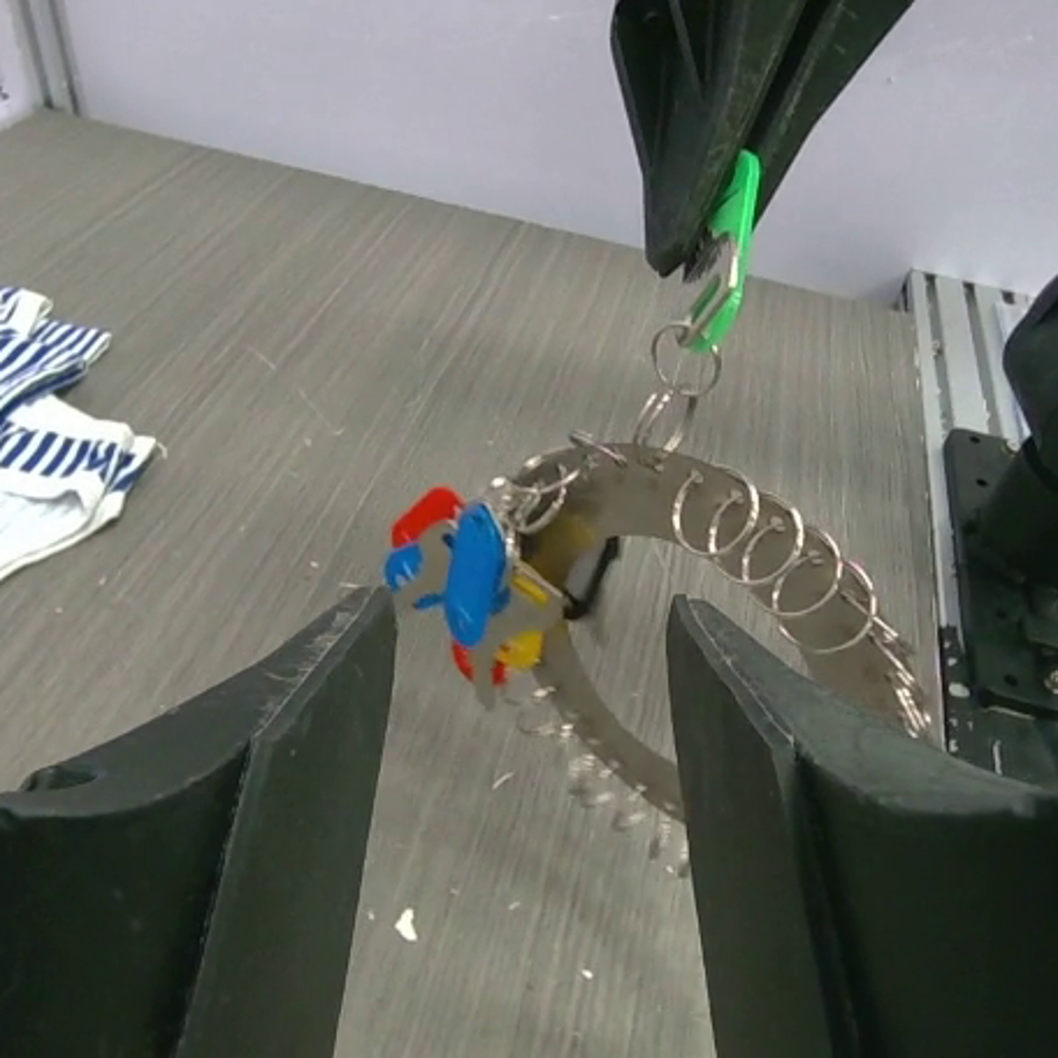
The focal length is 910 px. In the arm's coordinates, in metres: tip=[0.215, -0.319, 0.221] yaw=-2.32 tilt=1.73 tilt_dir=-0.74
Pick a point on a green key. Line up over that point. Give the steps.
Green key: at (725, 258)
Going straight down, the gripper lands at: (478, 1043)
Offset right in the picture ≈ 0.039 m
Offset up in the picture ≈ 0.080 m
Picture right, in the arm's axes = (cos(yaw), sin(yaw)) = (cos(-2.32), sin(-2.32)) = (-0.681, -0.732)
Picture up, in the arm's axes = (-sin(yaw), cos(yaw)) = (0.732, -0.681)
Move = offset right * picture right + offset up * picture up = 0.039 * (-0.681, -0.732) + 0.080 * (0.732, -0.681) = (0.032, -0.083) m
Target = tip + move = (0.215, -0.319) + (0.032, -0.083) = (0.247, -0.402) m
Length of the move = sqrt(0.032^2 + (-0.083)^2) = 0.089 m
Lined up already (within 0.02 m)? 0.089 >= 0.02, so no
